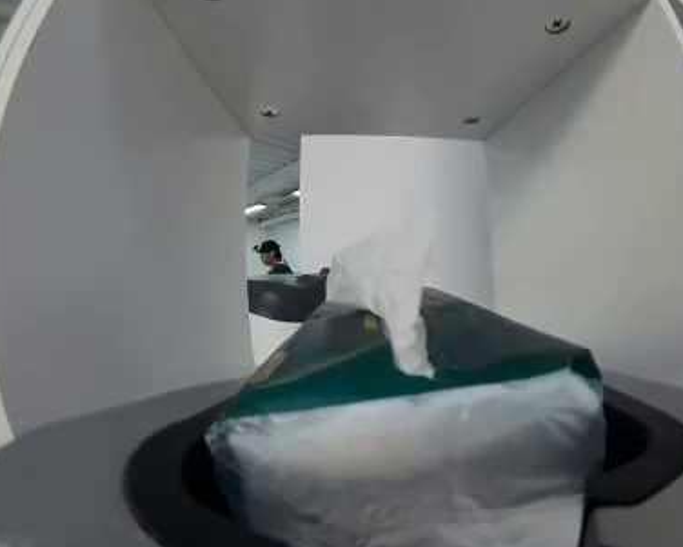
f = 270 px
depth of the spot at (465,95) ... 17.4 centimeters
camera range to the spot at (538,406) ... 6.1 centimeters
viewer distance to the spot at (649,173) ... 7.6 centimeters
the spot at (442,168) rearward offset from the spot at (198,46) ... 72.5 centimeters
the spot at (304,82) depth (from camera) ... 17.5 centimeters
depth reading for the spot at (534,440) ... 6.1 centimeters
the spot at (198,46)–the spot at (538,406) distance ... 23.3 centimeters
